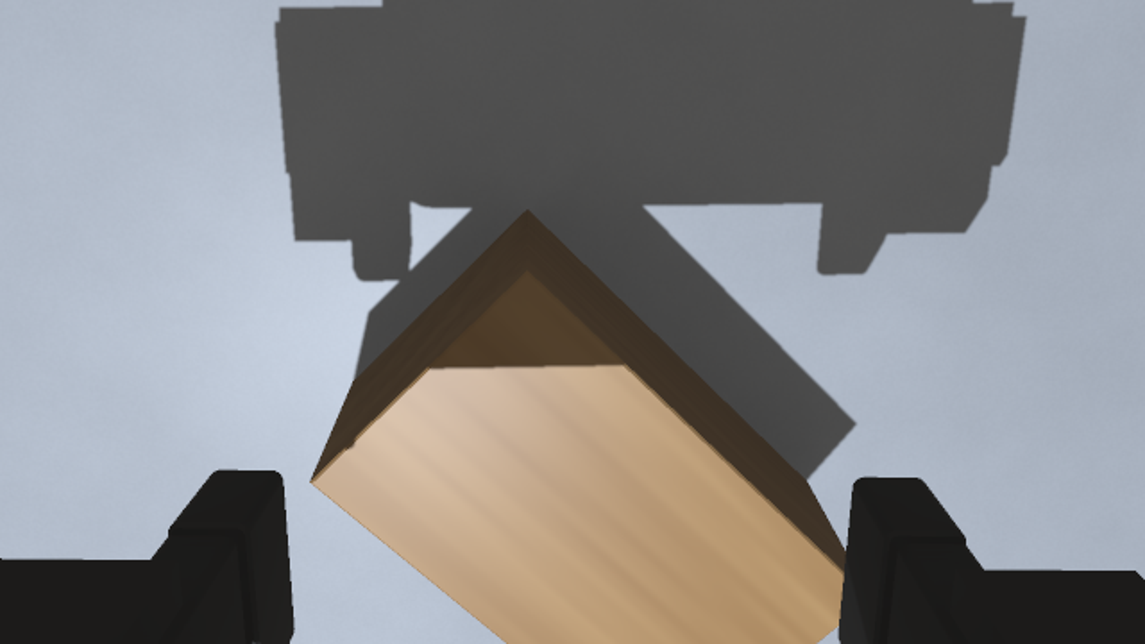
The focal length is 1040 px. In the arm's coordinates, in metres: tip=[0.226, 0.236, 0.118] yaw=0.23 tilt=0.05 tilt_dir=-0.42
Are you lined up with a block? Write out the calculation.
Block: pixel (576, 471)
Spot straight below the gripper: (559, 444)
Error right in the image ≈ 0.003 m
Error up in the image ≈ -0.006 m
Image right, in the arm's axes = (cos(yaw), sin(yaw)) = (cos(0.23), sin(0.23)) = (0.974, 0.228)
Image up, in the arm's axes = (-sin(yaw), cos(yaw)) = (-0.228, 0.974)
Move = error right × image right + error up × image up = 0.003 × (0.974, 0.228) + (-0.006) × (-0.228, 0.974) = (0.004, -0.005) m
New position = tip + move = (0.226, 0.236) + (0.004, -0.005) = (0.230, 0.231) m
Distance to move = √(0.004² + (-0.005)²) = 0.006 m
Lined up (within 0.02 m)? 0.006 < 0.02, so yes
